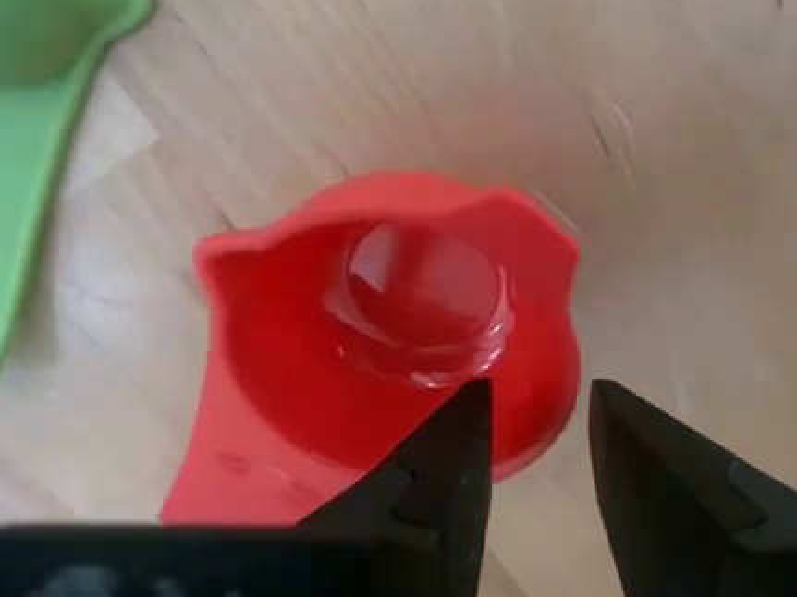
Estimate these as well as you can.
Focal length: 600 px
Is the gripper to the left of the red cup at (x=378, y=337) in the image? Format: JSON
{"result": false}
Robot, how far forward along the approach axis is the red cup at (x=378, y=337) from your fingertips, in centimetres? Format: JSON
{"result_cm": 1.7}
